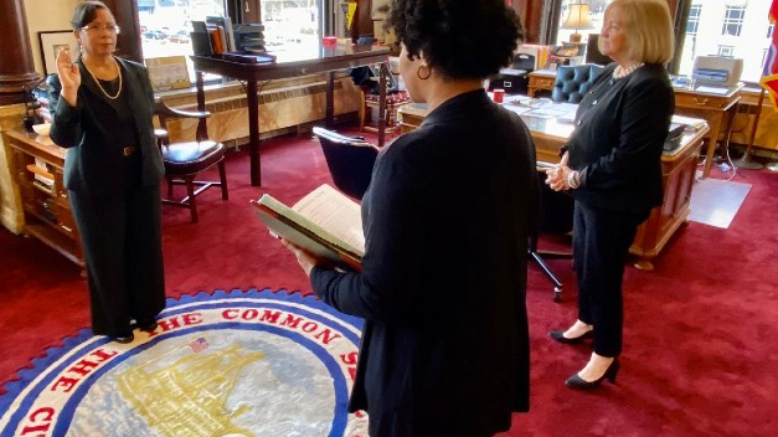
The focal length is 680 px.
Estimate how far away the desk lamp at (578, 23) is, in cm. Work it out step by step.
Edge pixels: (585, 2), (569, 42)
Physical size ≈ 36.1 cm
Size in the image = √((585 − 569)² + (42 − 2)²) = 43 px
Distance from the camera = focal length × physical size ÷ size in the image = 680 × 36.1 ÷ 43 = 570.9 cm
